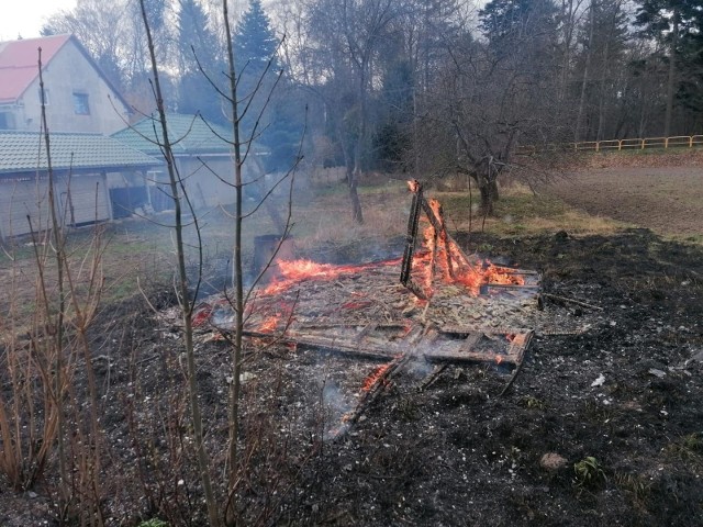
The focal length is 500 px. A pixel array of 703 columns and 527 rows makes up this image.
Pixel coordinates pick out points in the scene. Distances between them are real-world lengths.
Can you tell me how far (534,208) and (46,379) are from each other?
711 inches

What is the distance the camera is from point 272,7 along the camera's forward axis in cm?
2848

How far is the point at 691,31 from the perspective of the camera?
104ft

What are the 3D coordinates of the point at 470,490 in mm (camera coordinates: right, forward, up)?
(920, 3881, -1751)

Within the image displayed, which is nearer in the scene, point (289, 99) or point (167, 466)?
point (167, 466)

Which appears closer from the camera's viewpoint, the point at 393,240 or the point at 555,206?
the point at 393,240

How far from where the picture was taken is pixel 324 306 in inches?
316

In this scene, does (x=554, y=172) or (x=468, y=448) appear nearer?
(x=468, y=448)

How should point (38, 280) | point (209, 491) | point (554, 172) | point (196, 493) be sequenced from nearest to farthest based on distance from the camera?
point (209, 491), point (38, 280), point (196, 493), point (554, 172)

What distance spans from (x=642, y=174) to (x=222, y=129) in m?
23.0

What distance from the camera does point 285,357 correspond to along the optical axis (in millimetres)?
6184

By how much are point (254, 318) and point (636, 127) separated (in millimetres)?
38921

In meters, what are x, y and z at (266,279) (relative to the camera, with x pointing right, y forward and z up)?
(-1.64, 9.70, -0.31)

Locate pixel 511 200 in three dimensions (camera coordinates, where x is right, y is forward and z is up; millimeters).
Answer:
(6514, 20484, 2574)

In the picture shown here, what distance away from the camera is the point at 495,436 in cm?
450

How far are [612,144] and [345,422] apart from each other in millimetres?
37211

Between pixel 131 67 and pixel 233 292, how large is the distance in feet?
133

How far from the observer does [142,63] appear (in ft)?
135

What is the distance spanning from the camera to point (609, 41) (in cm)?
3397

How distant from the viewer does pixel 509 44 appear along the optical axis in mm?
17594

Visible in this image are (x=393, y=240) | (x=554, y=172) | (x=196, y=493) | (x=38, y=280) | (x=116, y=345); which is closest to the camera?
(x=38, y=280)

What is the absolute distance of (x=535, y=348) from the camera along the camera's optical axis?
6.36m

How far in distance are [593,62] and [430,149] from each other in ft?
77.5
